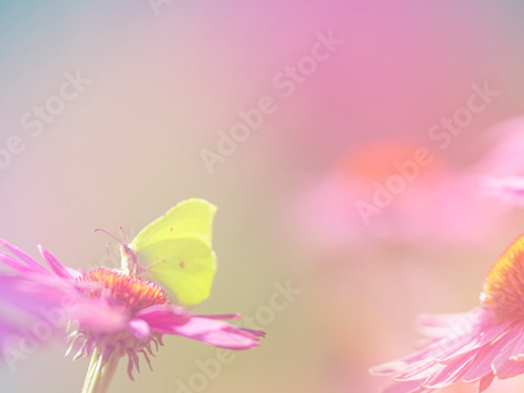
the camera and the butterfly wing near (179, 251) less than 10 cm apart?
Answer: No
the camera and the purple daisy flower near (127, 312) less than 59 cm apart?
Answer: Yes
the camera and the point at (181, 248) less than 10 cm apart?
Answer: No
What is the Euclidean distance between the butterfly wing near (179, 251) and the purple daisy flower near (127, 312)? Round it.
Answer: Estimated: 0.04 m.
